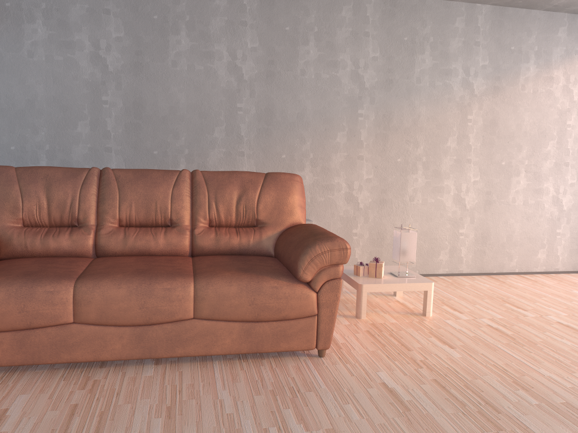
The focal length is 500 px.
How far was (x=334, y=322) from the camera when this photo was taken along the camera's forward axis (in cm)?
265

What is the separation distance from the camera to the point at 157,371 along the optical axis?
246 cm

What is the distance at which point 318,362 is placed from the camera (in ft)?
8.61

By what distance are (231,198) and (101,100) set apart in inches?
60.5

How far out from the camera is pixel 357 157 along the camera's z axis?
4.39 meters

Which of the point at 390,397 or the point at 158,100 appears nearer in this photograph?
the point at 390,397

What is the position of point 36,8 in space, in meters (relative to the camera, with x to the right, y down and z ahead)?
(-1.88, -1.55, 3.73)

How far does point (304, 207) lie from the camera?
11.0ft

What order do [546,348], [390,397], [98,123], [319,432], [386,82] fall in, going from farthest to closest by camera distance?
[386,82] → [98,123] → [546,348] → [390,397] → [319,432]

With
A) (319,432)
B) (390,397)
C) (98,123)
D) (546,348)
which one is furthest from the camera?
(98,123)

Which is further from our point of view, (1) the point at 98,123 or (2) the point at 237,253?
(1) the point at 98,123

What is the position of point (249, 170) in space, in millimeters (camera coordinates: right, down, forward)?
(-329, -386, 4203)

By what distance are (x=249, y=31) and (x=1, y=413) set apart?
10.5 ft

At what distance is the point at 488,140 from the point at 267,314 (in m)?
3.11

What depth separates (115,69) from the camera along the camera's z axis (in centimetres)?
389

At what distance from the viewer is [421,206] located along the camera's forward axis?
457cm

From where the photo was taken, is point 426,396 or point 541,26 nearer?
point 426,396

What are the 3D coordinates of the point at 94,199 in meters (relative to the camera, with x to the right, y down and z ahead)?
(-1.17, -0.10, 3.02)

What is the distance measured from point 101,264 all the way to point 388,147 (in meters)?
2.71

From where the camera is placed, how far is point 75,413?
2037 mm

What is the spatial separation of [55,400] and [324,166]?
9.31 feet

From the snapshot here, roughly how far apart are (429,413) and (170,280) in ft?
4.39

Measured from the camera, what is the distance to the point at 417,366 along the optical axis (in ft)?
8.57
